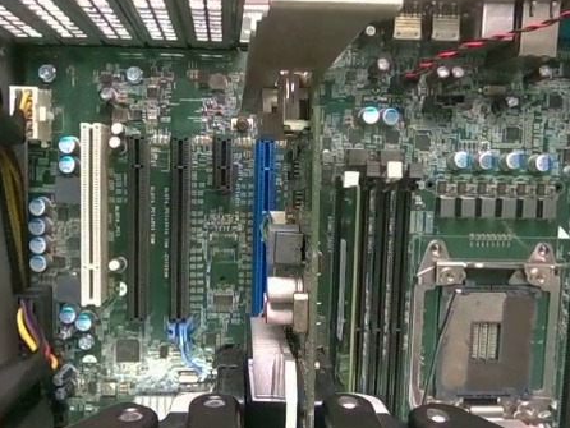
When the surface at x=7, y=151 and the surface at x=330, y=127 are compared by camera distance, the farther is the surface at x=330, y=127.
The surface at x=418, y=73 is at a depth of 23.3 cm.
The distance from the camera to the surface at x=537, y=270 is 26.3 cm.
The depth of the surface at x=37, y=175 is 23.5 cm.
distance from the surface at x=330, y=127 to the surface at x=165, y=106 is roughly 8.1 cm
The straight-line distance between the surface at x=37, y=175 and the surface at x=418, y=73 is 18.6 cm.
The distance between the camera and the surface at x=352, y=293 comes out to 25.5 cm.
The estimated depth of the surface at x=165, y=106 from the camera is 24.1 cm.
